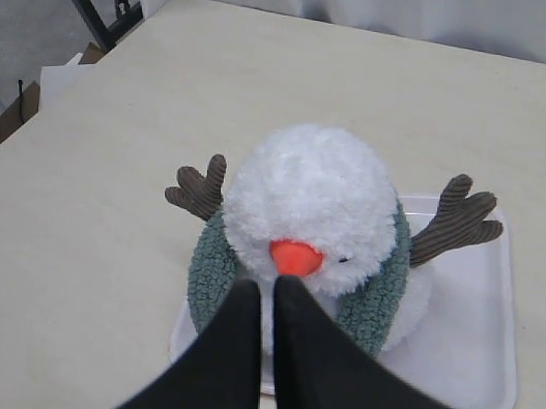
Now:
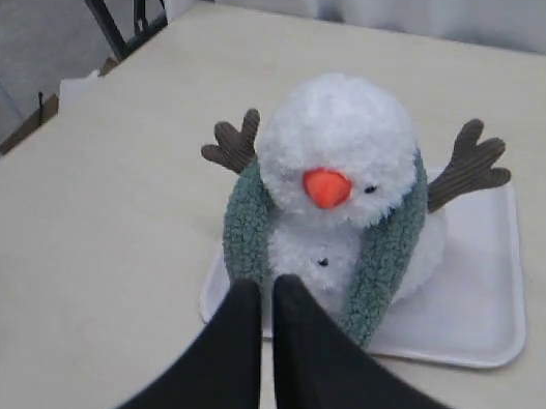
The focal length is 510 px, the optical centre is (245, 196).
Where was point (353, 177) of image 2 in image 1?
[324, 250]
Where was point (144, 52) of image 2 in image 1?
[119, 52]
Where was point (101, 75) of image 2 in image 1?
[81, 63]
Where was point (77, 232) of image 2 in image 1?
[44, 261]
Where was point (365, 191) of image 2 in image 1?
[338, 262]
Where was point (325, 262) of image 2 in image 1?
hidden
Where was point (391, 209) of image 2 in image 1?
[368, 277]
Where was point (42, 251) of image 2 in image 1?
[8, 281]
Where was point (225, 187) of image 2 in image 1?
hidden
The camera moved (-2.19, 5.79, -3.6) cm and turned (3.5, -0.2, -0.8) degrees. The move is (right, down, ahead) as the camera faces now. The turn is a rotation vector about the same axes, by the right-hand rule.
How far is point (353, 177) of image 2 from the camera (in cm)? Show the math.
Match in image 1: (324, 250)
Lens distortion: small
Corrected for the turn = (324, 250) rotated by (-3.5, 0.2, 0.8) degrees = (326, 283)
Disparity in y = 283 - 177 = 106 px
Pixels from centre = 283 - 196 = 87 px
Depth = (focal length * move down - pixels from centre * move ahead) / disparity = (510 * 5.79 - 87 * (-3.6)) / 106 = (2952.9 - (-313.2)) / 106 = 3266.1 / 106 = 30.8 cm
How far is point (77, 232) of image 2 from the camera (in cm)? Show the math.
Match in image 1: (44, 261)
Lens distortion: small
Corrected for the turn = (44, 261) rotated by (-3.5, 0.2, 0.8) degrees = (43, 290)
Disparity in y = 290 - 232 = 58 px
Pixels from centre = 290 - 196 = 94 px
Depth = (focal length * move down - pixels from centre * move ahead) / disparity = (510 * 5.79 - 94 * (-3.6)) / 58 = (2952.9 - (-338.4)) / 58 = 3291.3 / 58 = 56.7 cm
